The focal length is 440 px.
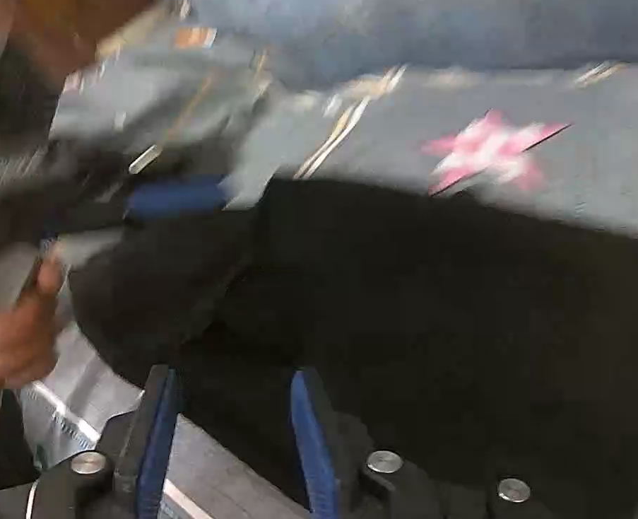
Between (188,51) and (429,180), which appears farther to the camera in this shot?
(188,51)

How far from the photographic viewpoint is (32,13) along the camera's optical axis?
0.488 m

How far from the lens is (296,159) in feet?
1.189

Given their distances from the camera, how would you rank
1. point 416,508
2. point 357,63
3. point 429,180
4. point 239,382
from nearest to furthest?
point 416,508, point 239,382, point 429,180, point 357,63

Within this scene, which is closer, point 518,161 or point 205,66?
point 518,161

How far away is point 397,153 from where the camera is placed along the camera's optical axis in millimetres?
293

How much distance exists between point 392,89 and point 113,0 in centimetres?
52.1

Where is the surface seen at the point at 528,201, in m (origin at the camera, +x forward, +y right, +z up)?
(0.205, 0.109, 0.029)

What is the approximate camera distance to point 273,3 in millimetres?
481

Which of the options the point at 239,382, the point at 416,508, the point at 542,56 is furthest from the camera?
the point at 542,56

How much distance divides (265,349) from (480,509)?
0.160 meters

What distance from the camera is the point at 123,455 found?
7.5cm

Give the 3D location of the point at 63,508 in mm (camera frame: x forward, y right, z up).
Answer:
(56, -42, -44)

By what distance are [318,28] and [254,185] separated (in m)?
0.246

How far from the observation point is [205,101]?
474mm

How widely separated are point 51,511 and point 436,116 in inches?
12.93

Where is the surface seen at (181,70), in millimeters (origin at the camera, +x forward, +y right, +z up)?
(468, -156, 229)

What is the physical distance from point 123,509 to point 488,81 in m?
0.371

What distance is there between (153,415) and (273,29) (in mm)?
531

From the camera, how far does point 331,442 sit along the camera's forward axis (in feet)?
0.282

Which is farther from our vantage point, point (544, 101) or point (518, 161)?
point (544, 101)

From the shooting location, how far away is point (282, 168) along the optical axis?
1.182 feet

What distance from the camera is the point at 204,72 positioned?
0.476 metres
